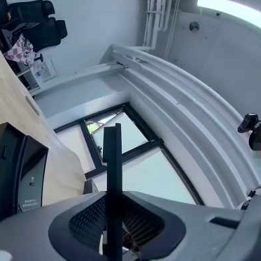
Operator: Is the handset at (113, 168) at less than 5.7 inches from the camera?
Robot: Yes
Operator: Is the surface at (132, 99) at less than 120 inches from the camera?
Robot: Yes
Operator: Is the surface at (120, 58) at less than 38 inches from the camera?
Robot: No
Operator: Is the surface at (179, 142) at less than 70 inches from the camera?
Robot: Yes
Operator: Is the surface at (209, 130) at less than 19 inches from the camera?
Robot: No
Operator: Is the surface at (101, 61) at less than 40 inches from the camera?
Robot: No
